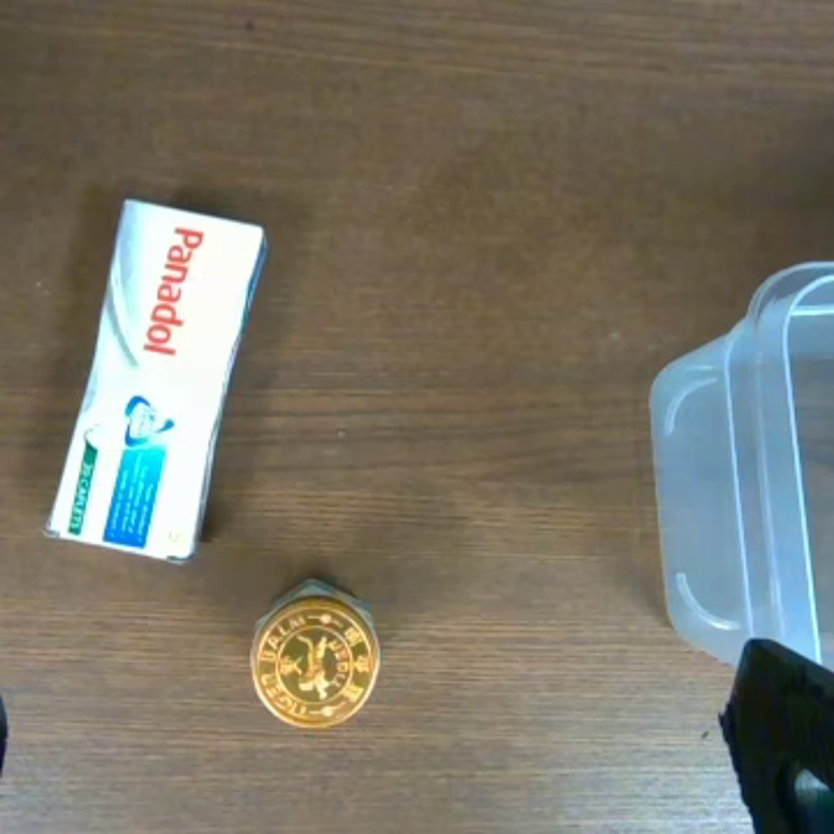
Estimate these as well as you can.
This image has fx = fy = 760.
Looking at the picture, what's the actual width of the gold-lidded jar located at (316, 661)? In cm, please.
4.2 centimetres
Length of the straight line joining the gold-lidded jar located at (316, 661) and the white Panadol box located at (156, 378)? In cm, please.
10.8 centimetres
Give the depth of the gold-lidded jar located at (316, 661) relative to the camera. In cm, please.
23.0 centimetres
